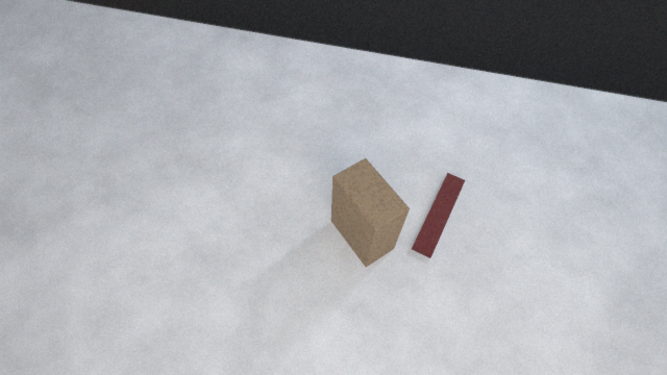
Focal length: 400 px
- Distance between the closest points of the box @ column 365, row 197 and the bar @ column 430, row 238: 1.5 centimetres
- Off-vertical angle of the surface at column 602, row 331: 90 degrees
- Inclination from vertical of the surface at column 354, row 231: 0 degrees
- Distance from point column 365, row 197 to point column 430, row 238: 9.4 centimetres
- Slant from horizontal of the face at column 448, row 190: 0 degrees
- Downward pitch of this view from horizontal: 59 degrees
